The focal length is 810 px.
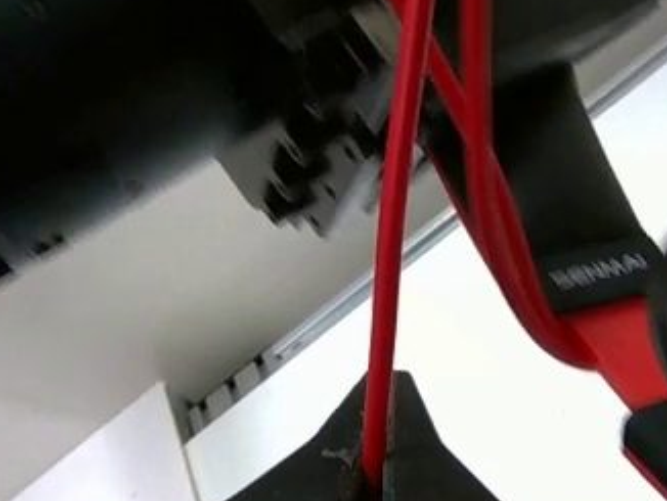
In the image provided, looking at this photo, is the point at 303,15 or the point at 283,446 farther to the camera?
the point at 283,446

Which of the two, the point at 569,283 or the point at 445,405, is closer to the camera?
the point at 569,283

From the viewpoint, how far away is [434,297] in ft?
1.838

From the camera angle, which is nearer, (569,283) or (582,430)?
(569,283)

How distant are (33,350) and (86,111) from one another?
512mm

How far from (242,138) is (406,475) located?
7.7 centimetres

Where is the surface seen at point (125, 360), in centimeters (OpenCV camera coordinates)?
(-15.8, 8.6, 63.3)

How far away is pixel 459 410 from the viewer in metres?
0.495

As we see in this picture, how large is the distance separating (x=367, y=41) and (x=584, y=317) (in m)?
0.055

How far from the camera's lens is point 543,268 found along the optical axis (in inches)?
5.30

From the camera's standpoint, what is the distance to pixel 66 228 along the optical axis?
14.0cm

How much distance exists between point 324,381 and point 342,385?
1.7 centimetres

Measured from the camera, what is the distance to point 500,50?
144 mm

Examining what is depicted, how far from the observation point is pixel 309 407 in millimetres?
566

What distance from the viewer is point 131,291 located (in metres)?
0.598

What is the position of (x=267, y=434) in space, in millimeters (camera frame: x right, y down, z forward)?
(-47, 131, 574)

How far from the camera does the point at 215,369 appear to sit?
2.175ft

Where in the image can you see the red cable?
[402, 152]
